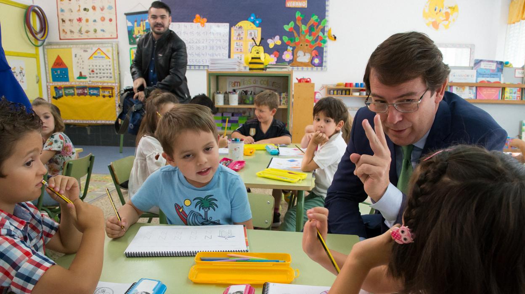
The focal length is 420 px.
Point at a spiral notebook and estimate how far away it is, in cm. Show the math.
Location: (187, 240)
Opposite edges: (129, 243), (247, 236)
Apparent size = √((247 - 129)² + (243 - 236)²) = 118 px
Actual size ≈ 27.4 cm
Distance = focal length × actual size / apparent size = 420 × 27.4 / 118 = 97.5 cm
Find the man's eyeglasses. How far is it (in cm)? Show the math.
Location: (397, 105)
Opposite edges: (367, 106), (419, 104)
Apparent size = √((419 - 367)² + (106 - 104)²) = 52 px
Actual size ≈ 12.7 cm
Distance = focal length × actual size / apparent size = 420 × 12.7 / 52 = 102.6 cm
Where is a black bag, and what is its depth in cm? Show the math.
Location: (128, 112)
Opposite edges: (128, 132), (129, 86)
Apparent size = √((129 - 128)² + (132 - 86)²) = 46 px
Actual size ≈ 30.9 cm
Distance = focal length × actual size / apparent size = 420 × 30.9 / 46 = 282.1 cm
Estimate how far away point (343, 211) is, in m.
1.24
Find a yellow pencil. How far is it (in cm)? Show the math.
Location: (327, 251)
Opposite edges: (317, 230), (338, 273)
Apparent size = √((338 - 317)² + (273 - 230)²) = 48 px
Actual size ≈ 9.1 cm
Distance = focal length × actual size / apparent size = 420 × 9.1 / 48 = 79.6 cm
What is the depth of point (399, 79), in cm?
99.7
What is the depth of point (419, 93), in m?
1.01
